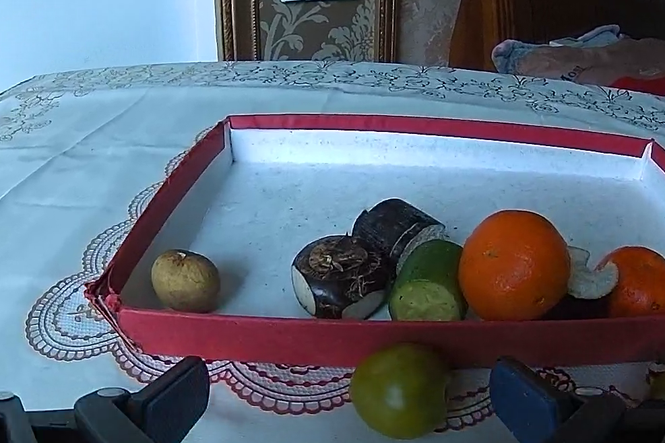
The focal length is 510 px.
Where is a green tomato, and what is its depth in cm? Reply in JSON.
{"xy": [398, 388], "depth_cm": 15.6}
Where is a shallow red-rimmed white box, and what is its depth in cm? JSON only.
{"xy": [267, 184], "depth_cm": 32.0}
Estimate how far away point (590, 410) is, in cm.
8.8
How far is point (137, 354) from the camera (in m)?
0.196
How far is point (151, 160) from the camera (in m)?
0.357
